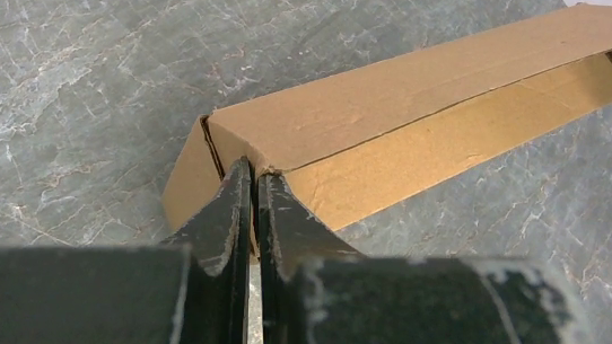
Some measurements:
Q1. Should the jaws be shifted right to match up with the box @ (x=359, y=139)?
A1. Yes.

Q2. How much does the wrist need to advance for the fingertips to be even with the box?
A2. About 1.7 centimeters.

